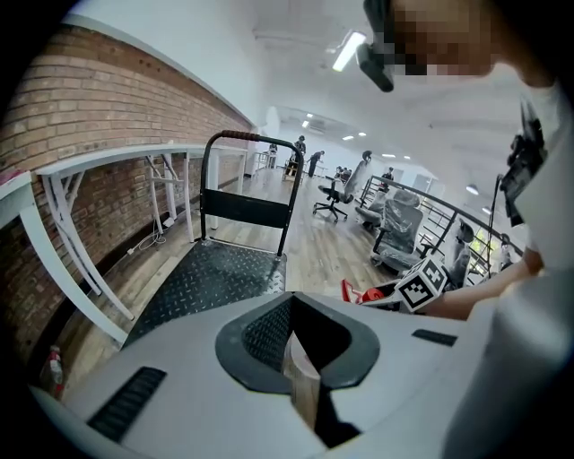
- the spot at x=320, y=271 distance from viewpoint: 107.1 centimetres
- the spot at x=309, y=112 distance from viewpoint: 285.8 centimetres
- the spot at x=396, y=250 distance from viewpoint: 112.4 centimetres
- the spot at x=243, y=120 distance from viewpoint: 235.9 centimetres
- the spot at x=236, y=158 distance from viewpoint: 266.8 centimetres
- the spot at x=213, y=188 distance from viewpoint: 103.0 centimetres
